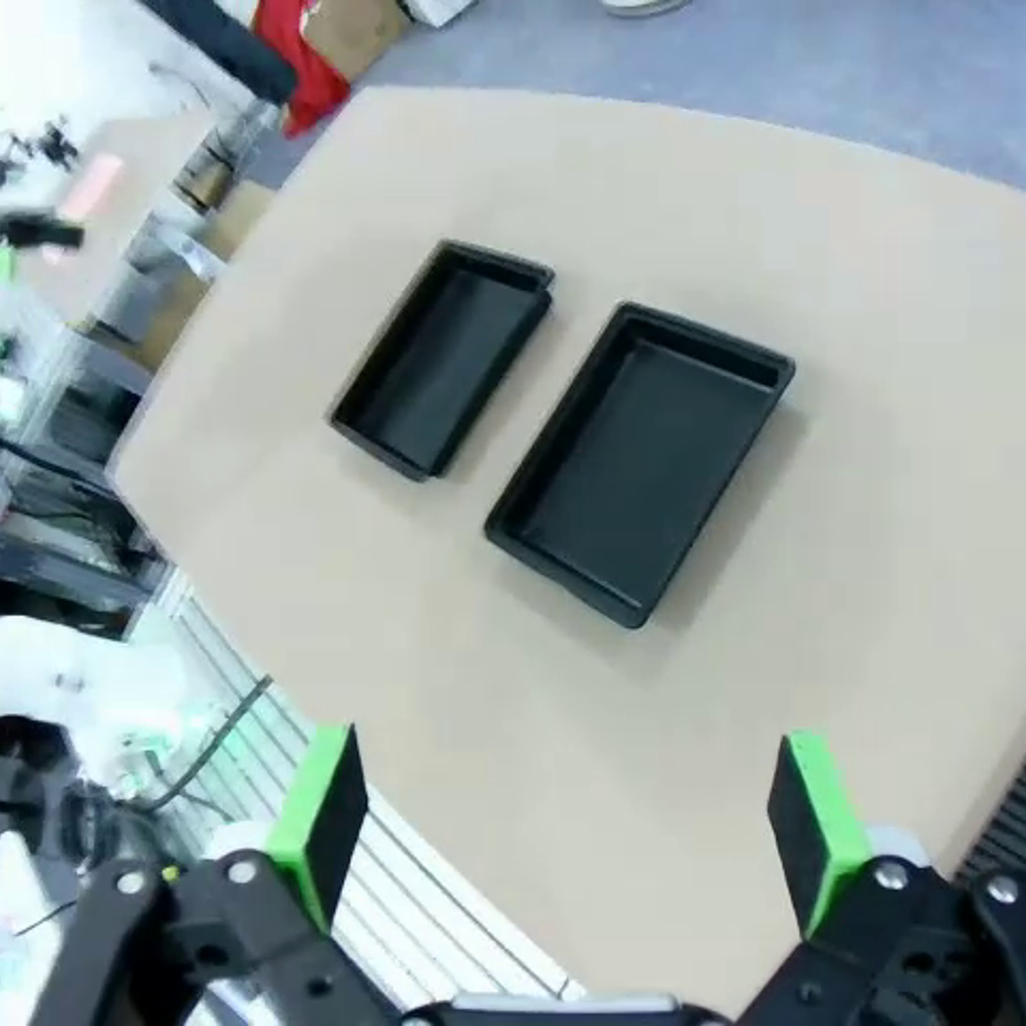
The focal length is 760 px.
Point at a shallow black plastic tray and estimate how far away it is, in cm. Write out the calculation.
Location: (614, 490)
Opposite edges: (559, 582), (711, 329)
Span in pixels = √((711 − 559)² + (582 − 329)²) = 295 px
Real span ≈ 19.0 cm
Distance from the camera = focal length × real span / span in pixels = 760 × 19.0 / 295 = 48.9 cm
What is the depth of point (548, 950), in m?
0.421
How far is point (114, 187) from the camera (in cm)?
167.5
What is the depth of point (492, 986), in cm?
56.7
